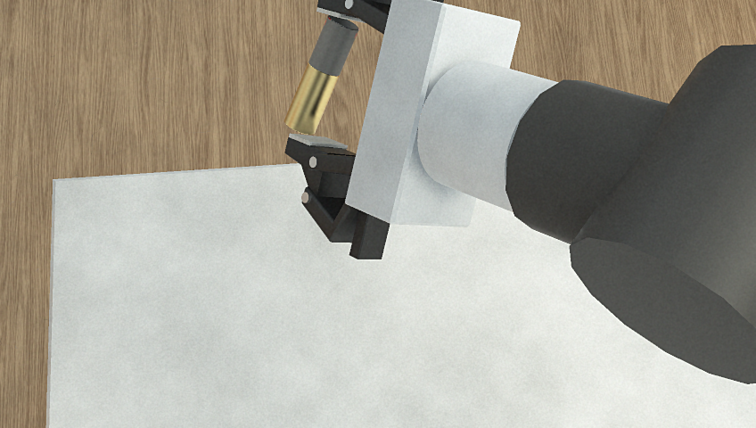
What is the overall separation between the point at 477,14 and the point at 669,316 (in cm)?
14.0

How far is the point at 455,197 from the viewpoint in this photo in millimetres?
457

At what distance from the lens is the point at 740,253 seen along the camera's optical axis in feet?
1.062

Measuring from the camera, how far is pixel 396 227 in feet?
1.855

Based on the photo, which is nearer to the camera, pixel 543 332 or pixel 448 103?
pixel 448 103

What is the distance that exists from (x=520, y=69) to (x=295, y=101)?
3.365ft

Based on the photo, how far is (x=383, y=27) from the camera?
0.457 meters

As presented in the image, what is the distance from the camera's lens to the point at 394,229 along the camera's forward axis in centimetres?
56.5

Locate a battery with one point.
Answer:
(321,75)

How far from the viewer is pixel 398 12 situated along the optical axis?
0.439m

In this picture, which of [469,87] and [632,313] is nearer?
[632,313]

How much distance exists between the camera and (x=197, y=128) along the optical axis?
58.10 inches

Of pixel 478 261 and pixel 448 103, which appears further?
pixel 478 261

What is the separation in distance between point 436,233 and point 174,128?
0.961 metres

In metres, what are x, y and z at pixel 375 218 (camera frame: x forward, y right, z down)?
(0.472, -0.001, 0.002)

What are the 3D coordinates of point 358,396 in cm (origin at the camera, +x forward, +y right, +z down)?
(53.9, -0.9, 8.3)

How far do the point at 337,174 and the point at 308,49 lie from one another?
1040 millimetres

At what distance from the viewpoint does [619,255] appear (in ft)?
1.120
